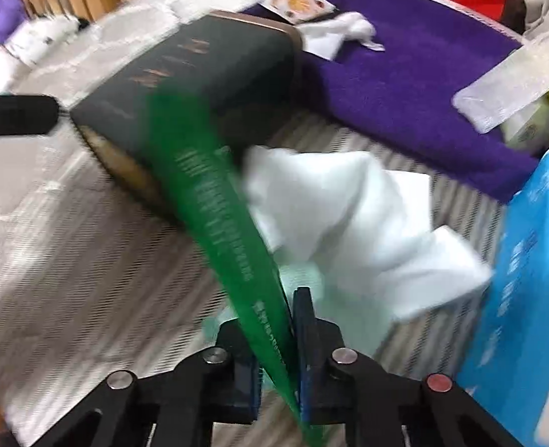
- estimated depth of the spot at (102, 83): 14 cm
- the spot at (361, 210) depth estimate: 12 cm
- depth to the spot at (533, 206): 11 cm
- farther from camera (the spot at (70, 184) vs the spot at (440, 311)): The spot at (70, 184)
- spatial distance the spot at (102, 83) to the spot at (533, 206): 23 cm
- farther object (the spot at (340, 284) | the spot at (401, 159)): The spot at (401, 159)
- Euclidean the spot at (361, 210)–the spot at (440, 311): 7 cm
